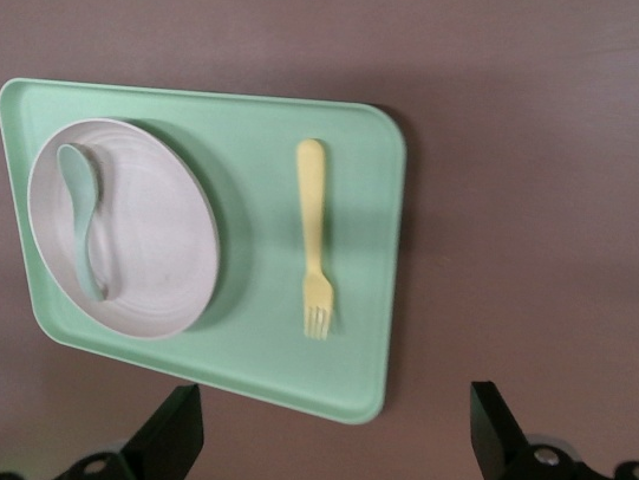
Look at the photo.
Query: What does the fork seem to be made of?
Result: The fork seems to be made of plastic.
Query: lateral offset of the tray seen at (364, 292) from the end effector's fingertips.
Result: Right: 0.01 metres
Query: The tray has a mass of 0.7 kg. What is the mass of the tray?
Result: The tray has a mass of 0.7 kg.
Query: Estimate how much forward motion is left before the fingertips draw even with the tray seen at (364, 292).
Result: Approx. 0.19 metres
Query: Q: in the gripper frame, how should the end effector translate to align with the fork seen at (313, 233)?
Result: Left: 0.03 metres and up: 0.03 metres
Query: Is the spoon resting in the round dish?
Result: Yes, the spoon is resting in the round dish.
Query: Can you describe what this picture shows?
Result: A light green tray with rounded corners lies on a brownish surface, holding a pale round dish with a green spoon in it and a yellow fork to the right. Two dark gripper fingers reach in from the bottom edge of the picture.
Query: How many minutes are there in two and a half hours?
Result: 150 minutes
